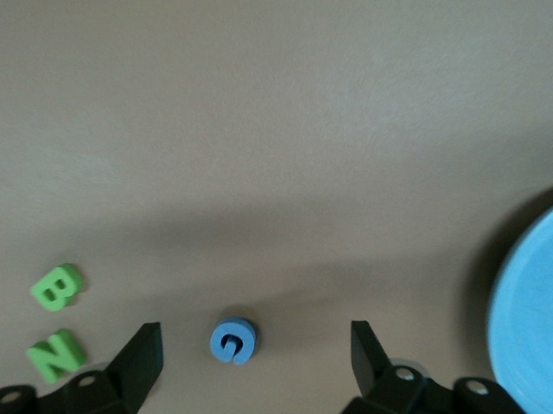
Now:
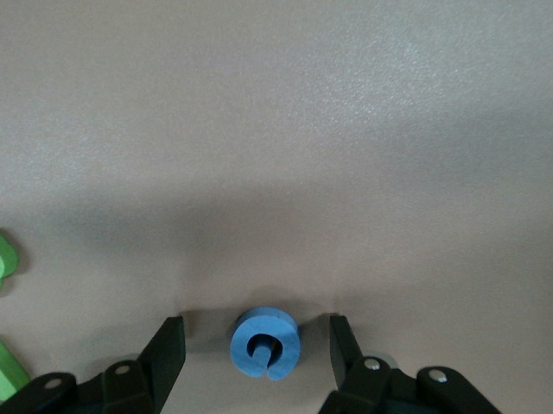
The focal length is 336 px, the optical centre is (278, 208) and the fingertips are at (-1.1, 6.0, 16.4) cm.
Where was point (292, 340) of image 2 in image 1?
[249, 339]
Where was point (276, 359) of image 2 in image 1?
[239, 350]
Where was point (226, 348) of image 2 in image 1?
[208, 342]
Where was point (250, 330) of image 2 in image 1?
[222, 332]
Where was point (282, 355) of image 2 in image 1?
[242, 348]
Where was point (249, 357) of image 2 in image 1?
[222, 349]
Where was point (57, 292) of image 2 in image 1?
[104, 304]
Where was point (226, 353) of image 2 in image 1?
[208, 346]
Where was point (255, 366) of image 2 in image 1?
[225, 354]
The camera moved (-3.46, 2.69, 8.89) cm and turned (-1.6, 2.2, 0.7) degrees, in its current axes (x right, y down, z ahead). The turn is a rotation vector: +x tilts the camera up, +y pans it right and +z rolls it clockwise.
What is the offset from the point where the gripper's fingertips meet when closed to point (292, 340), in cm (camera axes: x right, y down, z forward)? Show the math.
Same point in image 1: (249, 339)
Lens distortion: small
Corrected for the turn = (249, 339) rotated by (1.6, -2.2, -0.7) degrees = (238, 329)
Shift in x = 238 - 292 = -54 px
Pixels from centre = 238 - 278 = -40 px
Depth = (focal length * move right - pixels from centre * move ahead) / shift = (336 * (-3.46) - (-40) * 8.89) / (-54) = (-1162.56 - (-355.6)) / (-54) = -806.96 / (-54) = 14.9 cm
Right of the camera = (x - centre x) * depth / focal length = (292 - 278) * 14.9 / 336 = 0.6 cm
Down from the camera = (y - centre y) * depth / focal length = (340 - 208) * 14.9 / 336 = 5.9 cm
From the fingertips = (right, down, depth) - fingertips = (0.6, 5.9, 14.9) - (-1.1, 6.0, 16.4) = (1.7, -0.1, -1.5) cm
Would closing now pinch that exact spot? yes
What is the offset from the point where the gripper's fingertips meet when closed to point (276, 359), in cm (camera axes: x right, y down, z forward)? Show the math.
Same point in image 1: (239, 350)
Lens distortion: small
Corrected for the turn = (239, 350) rotated by (1.6, -2.2, -0.7) degrees = (228, 340)
Shift in x = 228 - 276 = -48 px
Pixels from centre = 228 - 278 = -50 px
Depth = (focal length * move right - pixels from centre * move ahead) / shift = (336 * (-3.46) - (-50) * 8.89) / (-48) = (-1162.56 - (-444.5)) / (-48) = -718.06 / (-48) = 15.0 cm
Right of the camera = (x - centre x) * depth / focal length = (276 - 278) * 15.0 / 336 = -0.1 cm
Down from the camera = (y - centre y) * depth / focal length = (359 - 208) * 15.0 / 336 = 6.7 cm
From the fingertips = (right, down, depth) - fingertips = (-0.1, 6.7, 15.0) - (-1.1, 6.0, 16.4) = (1.0, 0.7, -1.4) cm
Would closing now pinch that exact spot? yes
